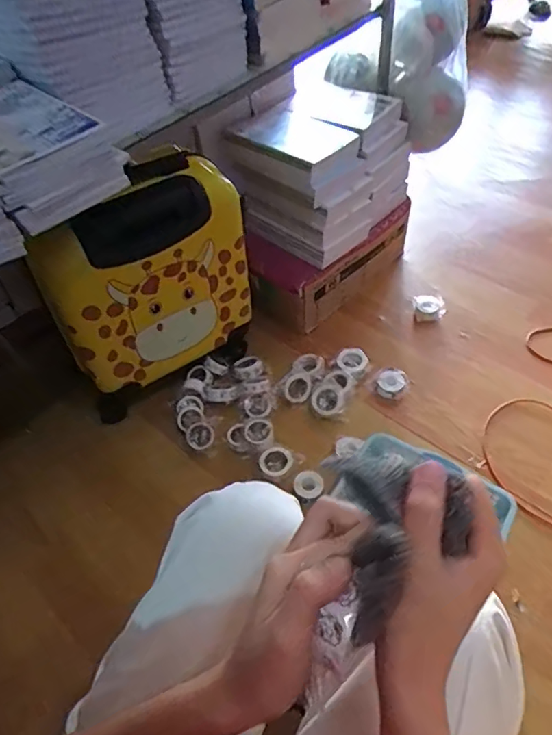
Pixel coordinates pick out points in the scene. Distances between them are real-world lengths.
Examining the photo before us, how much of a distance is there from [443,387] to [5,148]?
0.856 meters

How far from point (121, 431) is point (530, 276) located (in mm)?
1033

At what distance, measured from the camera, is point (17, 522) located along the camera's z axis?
976 mm

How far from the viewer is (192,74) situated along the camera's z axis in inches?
32.11

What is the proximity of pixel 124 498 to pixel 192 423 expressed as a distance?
222 mm

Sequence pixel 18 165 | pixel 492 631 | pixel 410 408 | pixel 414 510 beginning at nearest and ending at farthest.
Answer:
1. pixel 414 510
2. pixel 492 631
3. pixel 18 165
4. pixel 410 408

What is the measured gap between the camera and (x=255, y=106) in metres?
1.014

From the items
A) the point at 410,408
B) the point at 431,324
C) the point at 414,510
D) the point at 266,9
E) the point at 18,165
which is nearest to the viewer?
the point at 414,510

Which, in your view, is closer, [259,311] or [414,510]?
[414,510]

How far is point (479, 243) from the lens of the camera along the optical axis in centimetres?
135.4

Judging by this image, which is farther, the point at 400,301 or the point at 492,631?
the point at 400,301

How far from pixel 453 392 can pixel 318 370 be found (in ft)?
0.919

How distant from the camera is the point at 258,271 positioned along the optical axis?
3.701 ft

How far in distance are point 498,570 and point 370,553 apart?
73 millimetres

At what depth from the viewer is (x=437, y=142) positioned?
1.223 metres

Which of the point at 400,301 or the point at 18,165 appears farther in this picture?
the point at 400,301

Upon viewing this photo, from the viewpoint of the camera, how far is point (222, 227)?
865mm

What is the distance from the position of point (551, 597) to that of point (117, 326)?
0.812 meters

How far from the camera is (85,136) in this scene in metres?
0.618

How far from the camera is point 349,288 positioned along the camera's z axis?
1218 millimetres

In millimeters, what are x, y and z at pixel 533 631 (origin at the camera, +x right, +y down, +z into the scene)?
(379, 389, 742)

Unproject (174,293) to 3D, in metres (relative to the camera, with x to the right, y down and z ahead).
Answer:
(-0.181, -0.132, 0.901)

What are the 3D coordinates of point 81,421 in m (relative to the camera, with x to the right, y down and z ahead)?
(-0.403, 0.113, 1.047)
